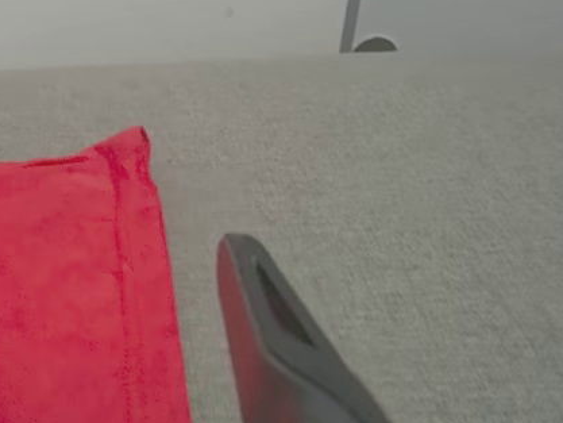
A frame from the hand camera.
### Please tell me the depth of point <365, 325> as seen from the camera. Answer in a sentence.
I'd estimate 23.7 cm.

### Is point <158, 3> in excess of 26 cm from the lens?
yes

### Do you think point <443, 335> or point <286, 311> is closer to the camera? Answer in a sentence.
That's point <286, 311>.

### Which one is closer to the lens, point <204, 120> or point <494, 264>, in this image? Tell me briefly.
Point <494, 264>.

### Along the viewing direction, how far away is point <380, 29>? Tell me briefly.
Somewhere near 62.1 cm.

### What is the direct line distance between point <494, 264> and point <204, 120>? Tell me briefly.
Somewhere around 13.5 cm.

